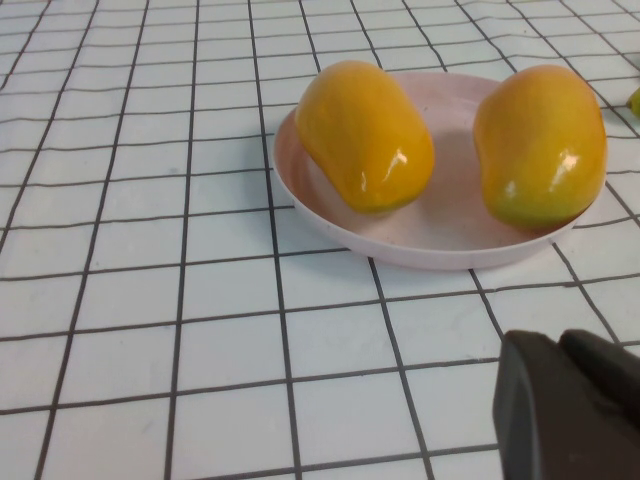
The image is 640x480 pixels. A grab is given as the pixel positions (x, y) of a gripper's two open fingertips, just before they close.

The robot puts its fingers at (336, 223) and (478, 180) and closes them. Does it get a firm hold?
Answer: No

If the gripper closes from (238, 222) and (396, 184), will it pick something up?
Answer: No

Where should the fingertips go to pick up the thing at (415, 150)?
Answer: [[299, 165], [430, 127]]

